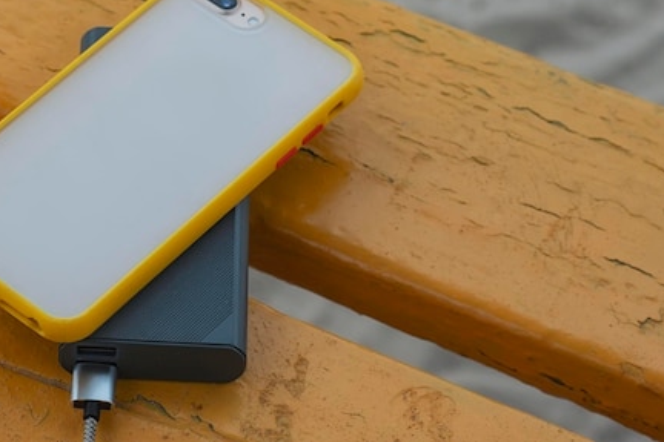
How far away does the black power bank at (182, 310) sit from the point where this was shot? Around 56.1 centimetres.
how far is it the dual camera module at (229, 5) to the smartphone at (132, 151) Best guess: 7.4 centimetres.
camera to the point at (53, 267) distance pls Maybe 56.3 centimetres.
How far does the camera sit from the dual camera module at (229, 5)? Somewhere near 63.3 centimetres.
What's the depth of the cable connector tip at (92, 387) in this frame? The camera is 55.3 centimetres from the cable connector tip at (92, 387).
